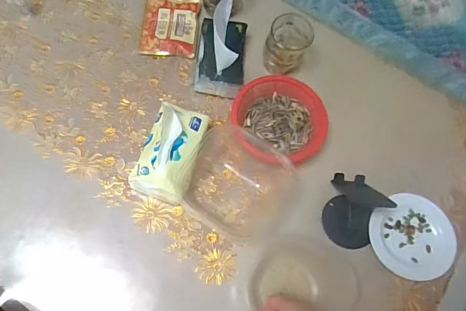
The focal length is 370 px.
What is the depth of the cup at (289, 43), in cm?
70.5
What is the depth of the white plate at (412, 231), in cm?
64.6
